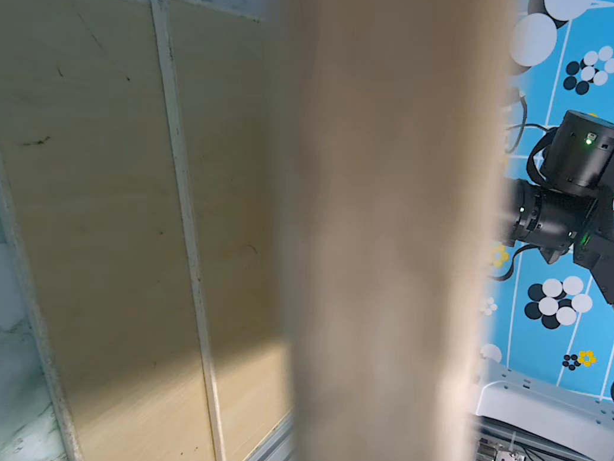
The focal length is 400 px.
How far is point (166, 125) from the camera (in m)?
0.22
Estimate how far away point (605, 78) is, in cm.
67.3
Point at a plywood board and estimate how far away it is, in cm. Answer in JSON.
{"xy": [53, 43], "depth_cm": 16.9}
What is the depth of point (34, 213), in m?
0.17
